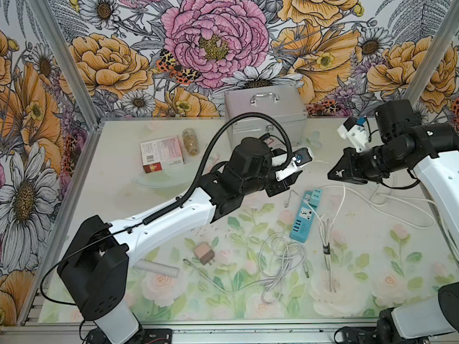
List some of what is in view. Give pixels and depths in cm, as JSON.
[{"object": "teal power strip", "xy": [300, 231], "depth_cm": 91.8}, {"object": "white coiled usb cable", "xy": [278, 256], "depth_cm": 89.4}, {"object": "small amber bottle", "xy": [191, 142], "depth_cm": 113.4}, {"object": "red white medicine box", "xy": [154, 153], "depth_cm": 108.1}]
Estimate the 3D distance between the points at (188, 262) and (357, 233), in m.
0.494
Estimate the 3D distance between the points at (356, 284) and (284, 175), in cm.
40.5
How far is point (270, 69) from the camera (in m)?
1.106
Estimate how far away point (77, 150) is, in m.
1.186
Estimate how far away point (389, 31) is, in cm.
100.4
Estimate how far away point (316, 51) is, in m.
1.054
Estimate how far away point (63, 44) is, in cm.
100.8
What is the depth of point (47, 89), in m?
0.976
